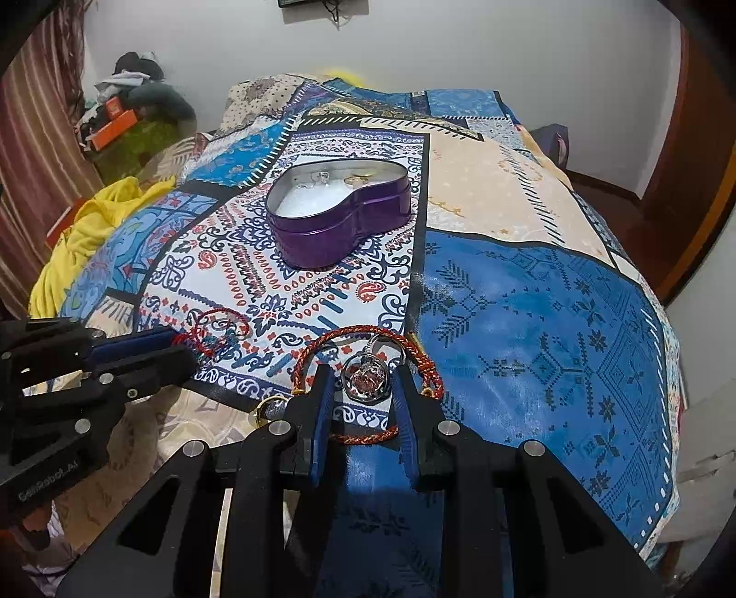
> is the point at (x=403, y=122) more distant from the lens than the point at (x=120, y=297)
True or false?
True
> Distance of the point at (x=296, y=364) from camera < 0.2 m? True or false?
True
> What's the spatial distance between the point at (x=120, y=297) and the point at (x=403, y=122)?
Just about 0.353 m.
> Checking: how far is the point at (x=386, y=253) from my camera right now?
0.175 m.
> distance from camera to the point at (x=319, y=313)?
0.147 m, roughly.
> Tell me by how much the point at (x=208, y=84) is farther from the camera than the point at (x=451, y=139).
The point at (x=208, y=84) is farther by 0.802 m.
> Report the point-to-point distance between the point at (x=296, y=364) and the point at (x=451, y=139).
I get 0.314 m.
